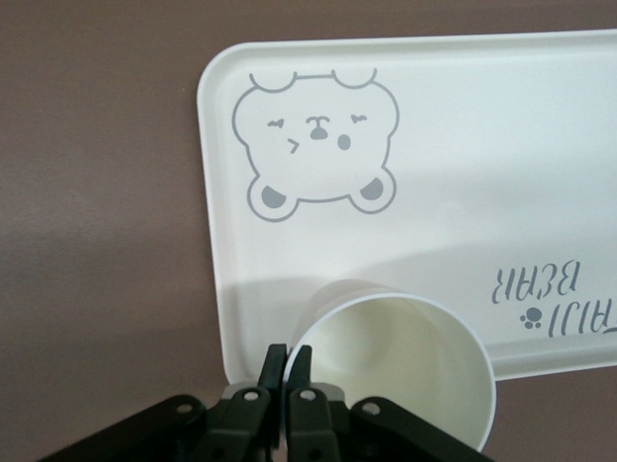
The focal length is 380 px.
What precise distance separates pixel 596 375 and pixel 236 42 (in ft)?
1.096

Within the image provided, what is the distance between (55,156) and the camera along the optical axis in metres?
0.227

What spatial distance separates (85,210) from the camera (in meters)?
0.230

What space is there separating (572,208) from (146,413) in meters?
0.279

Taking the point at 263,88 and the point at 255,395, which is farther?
the point at 263,88

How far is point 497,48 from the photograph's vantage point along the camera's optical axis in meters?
0.241

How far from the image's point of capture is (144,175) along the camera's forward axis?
0.232 metres

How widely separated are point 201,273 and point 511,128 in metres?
0.221

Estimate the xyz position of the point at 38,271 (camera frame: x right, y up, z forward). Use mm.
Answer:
(-163, -25, 230)

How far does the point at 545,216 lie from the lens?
0.256 m

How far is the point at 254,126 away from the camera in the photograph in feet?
0.764

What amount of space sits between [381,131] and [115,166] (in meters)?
0.164

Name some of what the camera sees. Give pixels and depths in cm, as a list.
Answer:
- white cup (408, 360): 19.5 cm

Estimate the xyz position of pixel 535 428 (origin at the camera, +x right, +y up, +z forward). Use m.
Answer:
(0.162, -0.141, 0.267)

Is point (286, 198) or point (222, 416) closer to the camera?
point (222, 416)

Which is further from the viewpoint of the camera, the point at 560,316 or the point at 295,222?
the point at 560,316

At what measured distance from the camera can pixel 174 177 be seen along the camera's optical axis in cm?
23.4

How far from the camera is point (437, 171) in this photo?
0.246m
